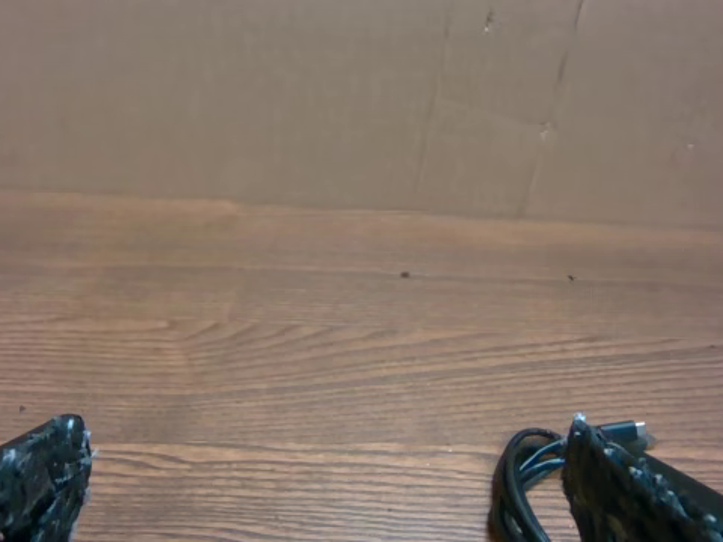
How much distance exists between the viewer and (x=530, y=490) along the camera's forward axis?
0.29 m

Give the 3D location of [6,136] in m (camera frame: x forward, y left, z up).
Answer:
(0.538, 0.409, 0.156)

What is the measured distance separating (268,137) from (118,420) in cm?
37.9

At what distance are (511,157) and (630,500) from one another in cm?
59.1

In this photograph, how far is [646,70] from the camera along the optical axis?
592 millimetres

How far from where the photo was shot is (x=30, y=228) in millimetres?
489

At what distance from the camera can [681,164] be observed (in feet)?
2.15

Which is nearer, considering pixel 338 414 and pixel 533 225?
pixel 338 414

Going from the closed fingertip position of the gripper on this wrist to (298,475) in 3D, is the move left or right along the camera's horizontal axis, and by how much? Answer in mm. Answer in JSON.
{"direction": "left", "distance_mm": 30}

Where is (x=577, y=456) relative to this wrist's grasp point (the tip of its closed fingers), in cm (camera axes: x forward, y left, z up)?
(-0.2, -4.7, -0.1)

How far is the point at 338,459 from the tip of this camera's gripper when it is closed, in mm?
213

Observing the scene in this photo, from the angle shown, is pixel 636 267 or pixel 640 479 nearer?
pixel 640 479

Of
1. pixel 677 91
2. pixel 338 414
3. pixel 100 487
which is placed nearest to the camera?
pixel 100 487

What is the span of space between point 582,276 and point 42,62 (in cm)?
62.5

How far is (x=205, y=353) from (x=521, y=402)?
23.2 centimetres

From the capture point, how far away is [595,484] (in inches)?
3.44

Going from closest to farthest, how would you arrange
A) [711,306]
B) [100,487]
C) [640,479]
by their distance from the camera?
[640,479], [100,487], [711,306]

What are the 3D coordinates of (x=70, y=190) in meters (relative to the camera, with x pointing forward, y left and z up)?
(0.575, 0.356, 0.098)

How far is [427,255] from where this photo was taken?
0.54 meters

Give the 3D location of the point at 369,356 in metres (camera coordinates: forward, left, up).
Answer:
(0.378, -0.006, -0.065)

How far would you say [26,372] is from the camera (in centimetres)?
31.8

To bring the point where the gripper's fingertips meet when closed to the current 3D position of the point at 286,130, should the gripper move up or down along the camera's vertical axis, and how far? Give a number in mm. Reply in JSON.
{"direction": "up", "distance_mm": 200}

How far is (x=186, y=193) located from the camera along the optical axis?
23.43 inches

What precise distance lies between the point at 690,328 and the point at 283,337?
1.228 ft

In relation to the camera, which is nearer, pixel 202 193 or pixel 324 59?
pixel 324 59

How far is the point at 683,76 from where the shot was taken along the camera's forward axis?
23.60 inches

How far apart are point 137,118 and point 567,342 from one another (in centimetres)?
50.7
